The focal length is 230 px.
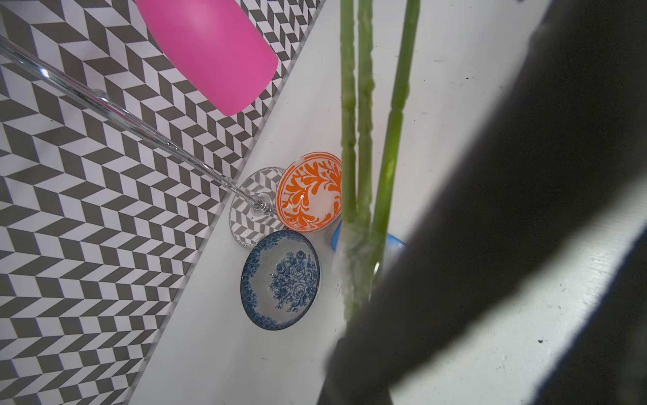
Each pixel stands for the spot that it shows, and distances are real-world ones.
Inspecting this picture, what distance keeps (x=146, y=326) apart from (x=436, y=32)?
0.71m

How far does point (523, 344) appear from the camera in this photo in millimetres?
237

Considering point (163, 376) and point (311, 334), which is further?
point (163, 376)

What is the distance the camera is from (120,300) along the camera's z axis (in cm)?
37.1

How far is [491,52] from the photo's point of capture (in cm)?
34.7

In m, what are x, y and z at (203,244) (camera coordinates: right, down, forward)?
(-0.276, 0.051, 0.444)

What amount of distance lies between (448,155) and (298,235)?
0.783 feet

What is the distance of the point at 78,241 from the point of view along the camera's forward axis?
316 mm

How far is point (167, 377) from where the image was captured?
1.236 ft

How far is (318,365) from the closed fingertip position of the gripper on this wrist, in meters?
0.24

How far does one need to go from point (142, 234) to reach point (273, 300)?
0.835 feet

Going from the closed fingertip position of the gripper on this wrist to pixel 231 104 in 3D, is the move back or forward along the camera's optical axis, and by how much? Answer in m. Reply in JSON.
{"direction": "forward", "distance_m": 0.128}

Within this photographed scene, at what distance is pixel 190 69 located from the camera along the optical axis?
198 millimetres

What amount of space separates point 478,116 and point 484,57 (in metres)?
0.10

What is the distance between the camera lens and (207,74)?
7.89 inches

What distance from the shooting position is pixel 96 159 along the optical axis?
311 millimetres

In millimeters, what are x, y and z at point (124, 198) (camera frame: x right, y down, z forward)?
(-336, -28, 346)

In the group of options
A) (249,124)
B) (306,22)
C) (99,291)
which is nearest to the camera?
(99,291)

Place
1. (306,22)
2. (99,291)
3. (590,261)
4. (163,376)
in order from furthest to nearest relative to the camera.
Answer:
(306,22) → (163,376) → (99,291) → (590,261)

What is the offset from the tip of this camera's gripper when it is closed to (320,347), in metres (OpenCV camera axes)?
(-0.032, 0.113, 0.209)

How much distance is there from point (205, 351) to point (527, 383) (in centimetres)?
43.4

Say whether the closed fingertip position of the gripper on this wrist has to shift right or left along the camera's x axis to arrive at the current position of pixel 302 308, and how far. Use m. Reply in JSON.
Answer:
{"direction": "left", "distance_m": 0.055}

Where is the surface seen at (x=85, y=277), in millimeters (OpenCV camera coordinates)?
(-378, 81, 330)

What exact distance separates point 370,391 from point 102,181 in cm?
44.5

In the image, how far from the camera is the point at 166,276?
421mm

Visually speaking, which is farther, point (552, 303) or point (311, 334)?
point (311, 334)

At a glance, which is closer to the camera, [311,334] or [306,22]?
[311,334]
